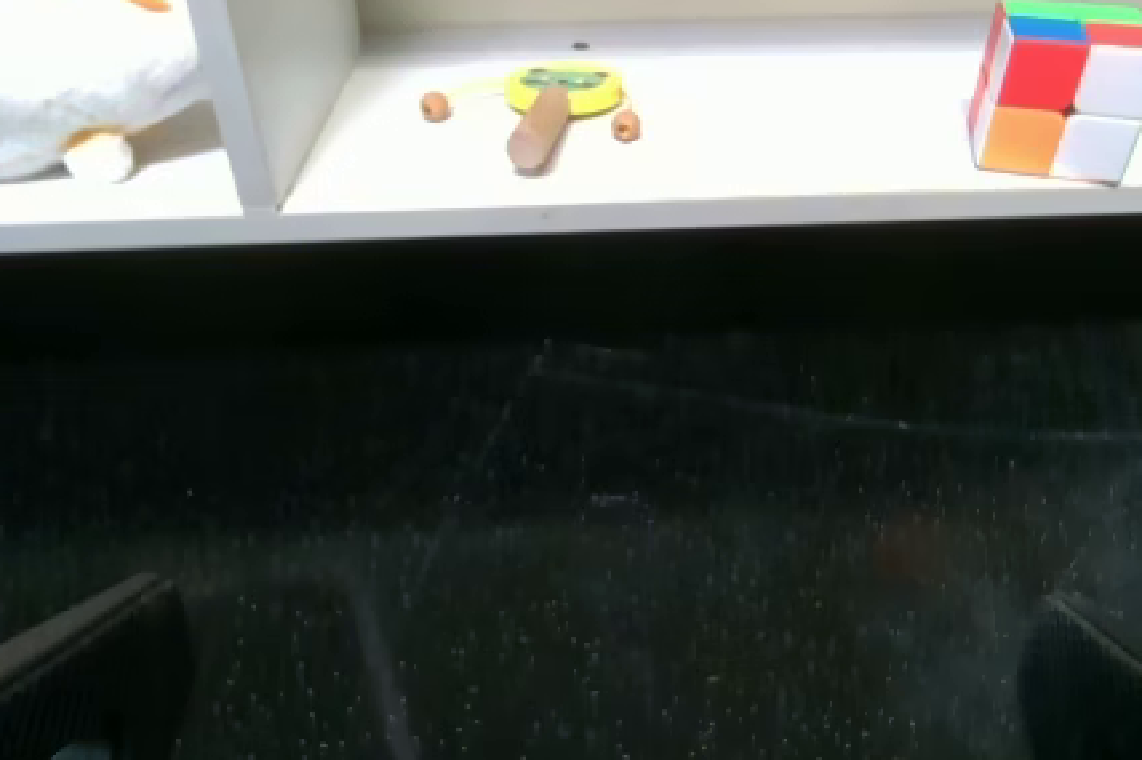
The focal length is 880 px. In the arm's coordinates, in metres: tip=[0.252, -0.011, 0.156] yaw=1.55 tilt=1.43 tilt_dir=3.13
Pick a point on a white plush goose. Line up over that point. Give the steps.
White plush goose: at (12, 41)
Going straight down, the gripper lands: below the picture
Error right in the picture ~ -0.202 m
Error up in the picture ~ 0.220 m
Picture right, in the arm's axes = (cos(yaw), sin(yaw)) = (cos(1.55), sin(1.55)) = (0.021, 1.000)
Picture up, in the arm's axes = (-sin(yaw), cos(yaw)) = (-1.000, 0.021)
Move = error right * picture right + error up * picture up = -0.202 * (0.021, 1.000) + 0.220 * (-1.000, 0.021) = (-0.224, -0.197) m
New position = tip + move = (0.252, -0.011) + (-0.224, -0.197) = (0.028, -0.208) m
Distance to move = sqrt((-0.224)**2 + (-0.197)**2) = 0.298 m
Lined up to begin with (within 0.02 m)? 0.298 >= 0.02, so no
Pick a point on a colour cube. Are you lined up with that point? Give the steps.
Colour cube: at (1065, 86)
Going straight down, the gripper lands: below the picture
Error right in the picture ~ 0.146 m
Error up in the picture ~ 0.223 m
Picture right, in the arm's axes = (cos(yaw), sin(yaw)) = (cos(1.55), sin(1.55)) = (0.021, 1.000)
Picture up, in the arm's axes = (-sin(yaw), cos(yaw)) = (-1.000, 0.021)
Move = error right * picture right + error up * picture up = 0.146 * (0.021, 1.000) + 0.223 * (-1.000, 0.021) = (-0.220, 0.151) m
New position = tip + move = (0.252, -0.011) + (-0.220, 0.151) = (0.032, 0.140) m
Distance to move = sqrt((-0.220)**2 + 0.151**2) = 0.267 m
Lined up (within 0.02 m)? 0.267 >= 0.02, so no
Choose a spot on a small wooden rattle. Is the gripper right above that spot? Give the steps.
Small wooden rattle: at (537, 110)
Going straight down, the gripper lands: below the picture
Error right in the picture ~ -0.036 m
Error up in the picture ~ 0.266 m
Picture right, in the arm's axes = (cos(yaw), sin(yaw)) = (cos(1.55), sin(1.55)) = (0.021, 1.000)
Picture up, in the arm's axes = (-sin(yaw), cos(yaw)) = (-1.000, 0.021)
Move = error right * picture right + error up * picture up = -0.036 * (0.021, 1.000) + 0.266 * (-1.000, 0.021) = (-0.267, -0.030) m
New position = tip + move = (0.252, -0.011) + (-0.267, -0.030) = (-0.015, -0.041) m
Distance to move = sqrt((-0.267)**2 + (-0.030)**2) = 0.269 m
Lined up (within 0.02 m)? 0.269 >= 0.02, so no
